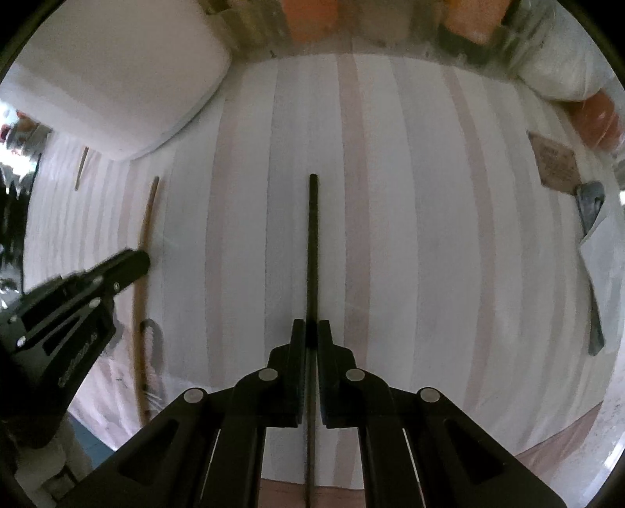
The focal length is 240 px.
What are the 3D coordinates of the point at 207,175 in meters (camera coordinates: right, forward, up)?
(-0.058, 0.116, 0.049)

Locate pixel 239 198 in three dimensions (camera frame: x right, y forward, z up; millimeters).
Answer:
(-37, 113, 33)

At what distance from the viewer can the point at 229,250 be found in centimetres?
11.3

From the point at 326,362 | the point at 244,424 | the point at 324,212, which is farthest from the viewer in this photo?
the point at 324,212

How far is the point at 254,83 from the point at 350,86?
0.059m

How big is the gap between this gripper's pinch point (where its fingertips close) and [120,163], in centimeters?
19.3

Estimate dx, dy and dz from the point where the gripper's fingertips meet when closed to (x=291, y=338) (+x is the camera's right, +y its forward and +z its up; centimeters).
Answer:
(-1.0, -3.1, 0.6)

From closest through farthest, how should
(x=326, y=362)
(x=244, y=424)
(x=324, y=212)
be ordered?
(x=244, y=424)
(x=326, y=362)
(x=324, y=212)

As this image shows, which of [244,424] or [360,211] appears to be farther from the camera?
[360,211]

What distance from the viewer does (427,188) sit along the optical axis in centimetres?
9.9

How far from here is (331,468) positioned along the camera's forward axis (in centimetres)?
10.2

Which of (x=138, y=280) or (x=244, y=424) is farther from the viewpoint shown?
(x=138, y=280)

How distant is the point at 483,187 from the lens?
0.312ft

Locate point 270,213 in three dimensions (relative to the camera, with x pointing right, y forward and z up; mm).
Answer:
(-20, 110, 24)

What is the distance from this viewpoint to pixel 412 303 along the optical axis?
100mm

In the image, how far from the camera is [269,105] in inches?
4.42

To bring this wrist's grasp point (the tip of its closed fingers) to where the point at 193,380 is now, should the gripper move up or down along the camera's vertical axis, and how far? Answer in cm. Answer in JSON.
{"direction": "down", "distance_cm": 3.0}

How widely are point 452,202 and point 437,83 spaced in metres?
0.079

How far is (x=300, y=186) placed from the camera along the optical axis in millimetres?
108

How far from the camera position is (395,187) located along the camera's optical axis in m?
0.102

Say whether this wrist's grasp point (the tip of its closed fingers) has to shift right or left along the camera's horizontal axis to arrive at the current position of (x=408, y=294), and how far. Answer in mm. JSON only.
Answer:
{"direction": "right", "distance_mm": 41}

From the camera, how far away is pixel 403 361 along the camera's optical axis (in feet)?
0.325

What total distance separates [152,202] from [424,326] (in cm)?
16.6

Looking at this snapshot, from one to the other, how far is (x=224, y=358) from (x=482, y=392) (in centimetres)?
13.9

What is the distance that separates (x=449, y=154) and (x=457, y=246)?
0.155 feet

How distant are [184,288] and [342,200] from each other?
0.094 meters

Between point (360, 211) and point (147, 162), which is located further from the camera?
point (147, 162)
